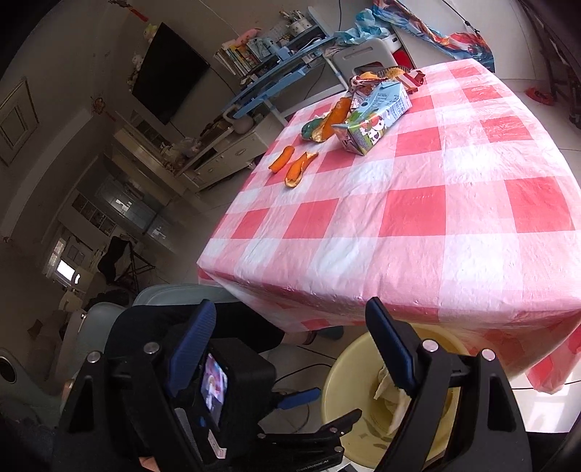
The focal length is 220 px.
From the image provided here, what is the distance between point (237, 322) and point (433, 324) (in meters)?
0.38

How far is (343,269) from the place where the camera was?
171 millimetres

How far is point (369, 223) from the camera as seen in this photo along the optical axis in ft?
0.59

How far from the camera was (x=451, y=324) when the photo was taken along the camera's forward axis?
0.11 m

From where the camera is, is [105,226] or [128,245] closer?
[128,245]

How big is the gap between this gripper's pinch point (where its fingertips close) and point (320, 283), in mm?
53

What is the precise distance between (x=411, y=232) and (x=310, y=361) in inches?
21.62

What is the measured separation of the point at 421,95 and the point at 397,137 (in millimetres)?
129

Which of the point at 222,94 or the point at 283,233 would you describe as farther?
the point at 222,94

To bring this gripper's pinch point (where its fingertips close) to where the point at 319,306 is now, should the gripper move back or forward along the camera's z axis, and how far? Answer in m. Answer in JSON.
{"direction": "forward", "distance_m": 0.066}

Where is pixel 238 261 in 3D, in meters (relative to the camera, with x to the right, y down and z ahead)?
(-0.065, 0.022, 0.273)

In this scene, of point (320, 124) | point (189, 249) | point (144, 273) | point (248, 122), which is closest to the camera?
point (320, 124)

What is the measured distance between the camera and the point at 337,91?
112.4cm

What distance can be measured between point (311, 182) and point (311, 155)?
59 mm

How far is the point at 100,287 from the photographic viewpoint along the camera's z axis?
184.5 cm

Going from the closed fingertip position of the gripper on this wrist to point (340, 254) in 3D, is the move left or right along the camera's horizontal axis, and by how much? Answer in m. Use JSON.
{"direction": "right", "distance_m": 0.040}

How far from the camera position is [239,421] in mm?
98

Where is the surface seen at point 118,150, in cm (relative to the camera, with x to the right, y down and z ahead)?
(-338.3, -183.0, 312.0)

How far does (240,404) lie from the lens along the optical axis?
0.327 ft

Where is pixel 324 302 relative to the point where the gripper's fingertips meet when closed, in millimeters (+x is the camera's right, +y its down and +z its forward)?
(27, 13, 52)

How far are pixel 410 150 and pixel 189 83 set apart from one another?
2205mm

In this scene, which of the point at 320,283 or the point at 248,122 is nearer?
the point at 320,283

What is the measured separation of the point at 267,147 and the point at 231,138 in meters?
0.37

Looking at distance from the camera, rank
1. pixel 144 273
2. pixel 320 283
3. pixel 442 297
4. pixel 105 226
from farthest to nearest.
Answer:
pixel 105 226 > pixel 144 273 > pixel 320 283 > pixel 442 297

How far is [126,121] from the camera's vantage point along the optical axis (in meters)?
2.33

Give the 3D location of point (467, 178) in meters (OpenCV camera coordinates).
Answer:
(0.146, -0.053, 0.135)

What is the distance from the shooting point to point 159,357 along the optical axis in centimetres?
6.4
